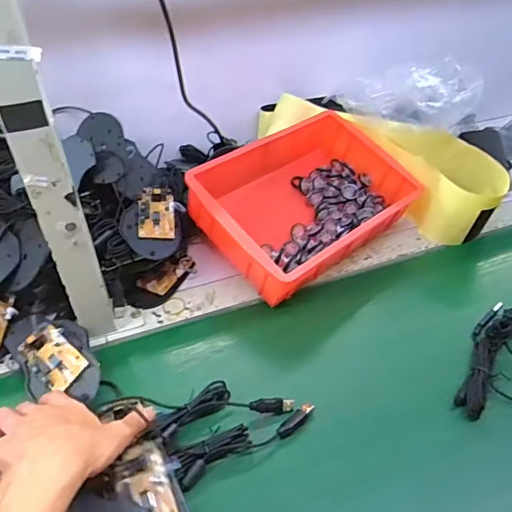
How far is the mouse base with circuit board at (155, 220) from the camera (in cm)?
62.0
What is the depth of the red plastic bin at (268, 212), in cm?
68.7
